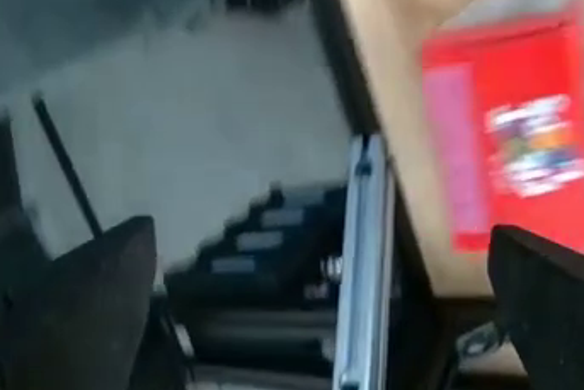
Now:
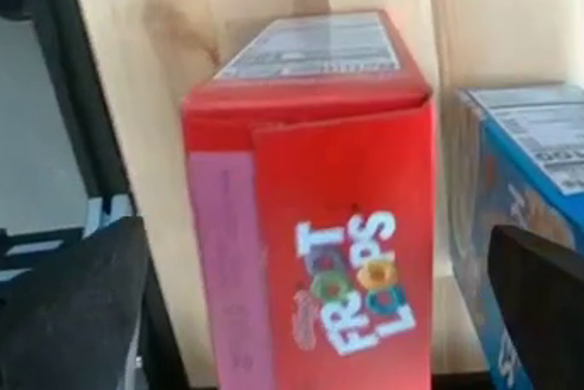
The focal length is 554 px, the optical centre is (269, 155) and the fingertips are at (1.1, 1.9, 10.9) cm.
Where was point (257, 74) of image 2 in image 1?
[466, 20]
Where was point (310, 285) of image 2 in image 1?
[502, 149]
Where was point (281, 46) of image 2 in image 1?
[492, 2]
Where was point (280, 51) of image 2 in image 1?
[489, 5]
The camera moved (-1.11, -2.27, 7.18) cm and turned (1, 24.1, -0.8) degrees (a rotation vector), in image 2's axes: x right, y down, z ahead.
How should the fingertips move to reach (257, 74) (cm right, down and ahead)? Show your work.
In image 1: (466, 20)
Lens distortion: small
With the camera's turn undone = (466, 20) rotated by (-1, -24.1, 0.8) degrees = (227, 38)
Disparity in y = 38 - 74 = -36 px
Pixels from centre = 38 - 155 = -117 px
Depth = (focal length * move down - pixels from centre * move ahead) / disparity = (554 * (-2.27) - (-117) * 7.18) / (-36) = (-1257.58 - (-840.06)) / (-36) = -417.52 / (-36) = 11.6 cm
Right of the camera = (x - centre x) * depth / focal length = (257 - 269) * 11.6 / 554 = -0.3 cm
Down from the camera = (y - centre y) * depth / focal length = (74 - 155) * 11.6 / 554 = -1.7 cm
Offset = (right, down, depth) - fingertips = (-0.3, -1.7, 11.6) - (1.1, 1.9, 10.9) = (-1.4, -3.6, 0.7) cm
If I closed now, would that point be between the fingertips? no
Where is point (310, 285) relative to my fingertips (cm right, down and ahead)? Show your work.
In image 1: (502, 149)
Lens distortion: small
With the camera's turn undone = (502, 149) rotated by (-1, -24.1, 0.8) degrees = (257, 160)
Disparity in y = 160 - 285 = -125 px
Pixels from centre = 160 - 155 = 5 px
Depth = (focal length * move down - pixels from centre * move ahead) / disparity = (554 * (-2.27) - 5 * 7.18) / (-125) = (-1257.58 - 35.9) / (-125) = -1293.48 / (-125) = 10.3 cm
Right of the camera = (x - centre x) * depth / focal length = (310 - 269) * 10.3 / 554 = 0.8 cm
Down from the camera = (y - centre y) * depth / focal length = (285 - 155) * 10.3 / 554 = 2.4 cm
Offset = (right, down, depth) - fingertips = (0.8, 2.4, 10.3) - (1.1, 1.9, 10.9) = (-0.3, 0.5, -0.6) cm
If I closed now, would that point be between the fingertips? yes
